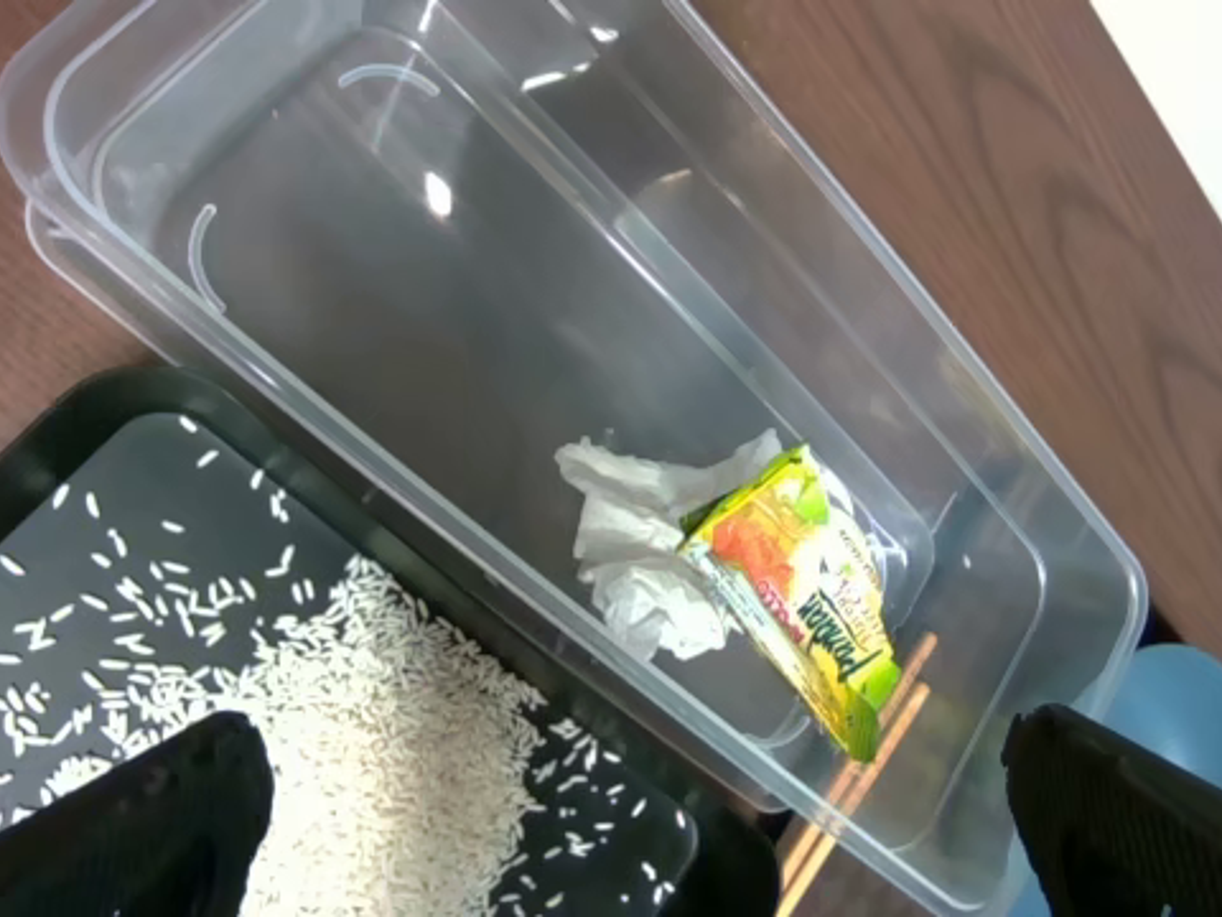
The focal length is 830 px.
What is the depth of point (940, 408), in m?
0.26
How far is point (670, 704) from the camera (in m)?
0.28
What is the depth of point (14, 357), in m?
0.22
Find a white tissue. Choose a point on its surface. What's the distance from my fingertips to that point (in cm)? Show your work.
Where the fingertips would meet: pixel (624, 753), depth ~ 9.5 cm
White tissue: pixel (640, 492), depth ~ 27.8 cm
Ahead = object depth - fingertip depth = 27.8 - 9.5 = 18.3 cm
Right of the fingertips ~ 0.3 cm
Down from the fingertips ~ -2.3 cm
Straight-line distance = sqrt(ahead**2 + right**2 + down**2) = sqrt(18.3**2 + 0.3**2 + (-2.3)**2) = 18.4 cm
